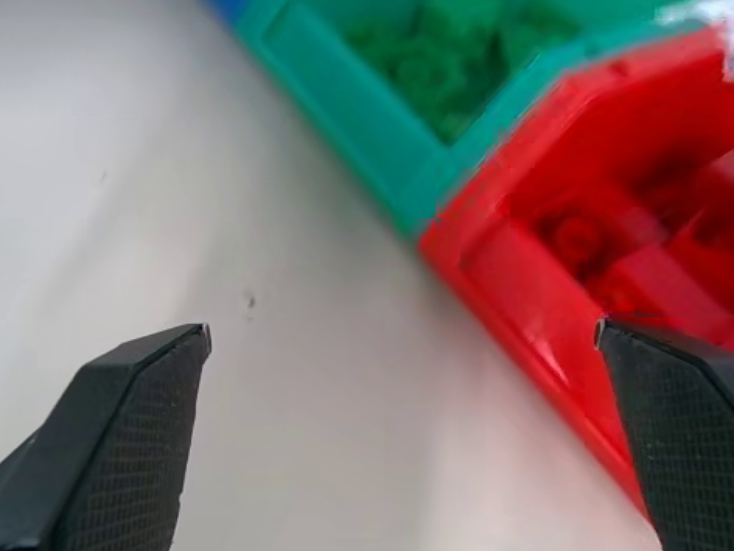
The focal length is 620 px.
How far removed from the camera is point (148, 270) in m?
0.21

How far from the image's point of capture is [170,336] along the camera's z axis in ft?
0.30

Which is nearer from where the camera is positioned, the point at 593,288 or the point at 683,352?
the point at 683,352

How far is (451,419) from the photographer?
19.1cm

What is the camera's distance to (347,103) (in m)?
0.21

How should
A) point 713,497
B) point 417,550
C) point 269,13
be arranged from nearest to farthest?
point 713,497, point 417,550, point 269,13

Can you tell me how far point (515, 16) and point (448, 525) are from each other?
0.741ft

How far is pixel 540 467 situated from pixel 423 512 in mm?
40

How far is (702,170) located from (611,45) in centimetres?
6.2

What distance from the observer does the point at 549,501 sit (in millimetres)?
179

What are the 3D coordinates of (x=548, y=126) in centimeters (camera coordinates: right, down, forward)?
(5.0, -4.1, 17.0)

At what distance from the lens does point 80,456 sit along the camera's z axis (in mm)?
62

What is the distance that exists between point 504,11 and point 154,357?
10.06 inches

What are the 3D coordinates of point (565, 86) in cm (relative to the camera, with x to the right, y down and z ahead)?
(5.4, -5.2, 16.8)

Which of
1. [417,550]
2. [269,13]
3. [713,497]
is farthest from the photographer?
[269,13]

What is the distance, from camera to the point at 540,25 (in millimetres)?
282

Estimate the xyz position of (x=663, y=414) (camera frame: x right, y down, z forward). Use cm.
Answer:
(4.0, 1.9, 8.1)

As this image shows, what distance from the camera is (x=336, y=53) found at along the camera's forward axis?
206mm

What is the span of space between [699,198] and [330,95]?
132mm

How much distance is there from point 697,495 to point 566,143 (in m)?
0.12

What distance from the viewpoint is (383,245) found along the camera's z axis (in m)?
0.23

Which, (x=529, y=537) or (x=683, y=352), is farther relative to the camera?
(x=529, y=537)
